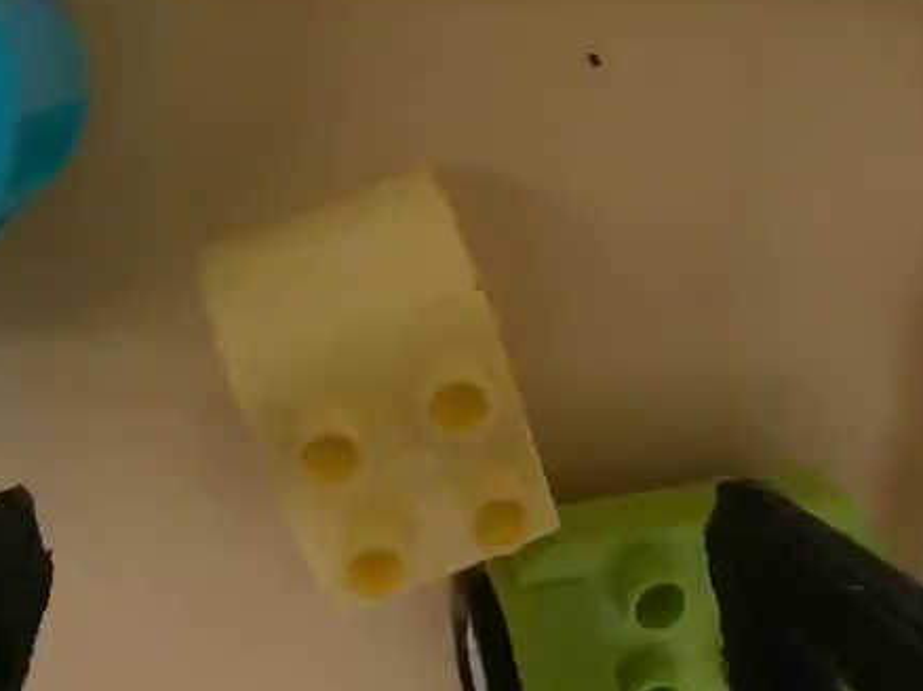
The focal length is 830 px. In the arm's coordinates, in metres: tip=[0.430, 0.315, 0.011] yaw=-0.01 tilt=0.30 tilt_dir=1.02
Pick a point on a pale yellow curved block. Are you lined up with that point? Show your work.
Pale yellow curved block: at (390, 392)
Going straight down, the gripper lands at: (369, 492)
Offset right in the picture ≈ 0.003 m
Offset up in the picture ≈ 0.013 m
Picture right, in the arm's axes = (cos(yaw), sin(yaw)) = (cos(-0.01), sin(-0.01)) = (1.000, -0.010)
Picture up, in the arm's axes = (-sin(yaw), cos(yaw)) = (0.010, 1.000)
Move = offset right × picture right + offset up × picture up = 0.003 × (1.000, -0.010) + 0.013 × (0.010, 1.000) = (0.003, 0.013) m
Goal = tip + move = (0.430, 0.315) + (0.003, 0.013) = (0.433, 0.328) m
Length of the move = √(0.003² + 0.013²) = 0.013 m
Lined up (within 0.02 m)? 0.013 < 0.02, so yes
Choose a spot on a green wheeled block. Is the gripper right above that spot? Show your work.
Green wheeled block: at (643, 614)
Going straight down, the gripper lands at: (369, 492)
Offset right in the picture ≈ 0.037 m
Offset up in the picture ≈ -0.023 m
Picture right, in the arm's axes = (cos(yaw), sin(yaw)) = (cos(-0.01), sin(-0.01)) = (1.000, -0.010)
Picture up, in the arm's axes = (-sin(yaw), cos(yaw)) = (0.010, 1.000)
Move = offset right × picture right + offset up × picture up = 0.037 × (1.000, -0.010) + (-0.023) × (0.010, 1.000) = (0.037, -0.023) m
Goal = tip + move = (0.430, 0.315) + (0.037, -0.023) = (0.467, 0.292) m
Length of the move = √(0.037² + (-0.023)²) = 0.044 m
Lined up (within 0.02 m)? 0.044 ≥ 0.02, so no
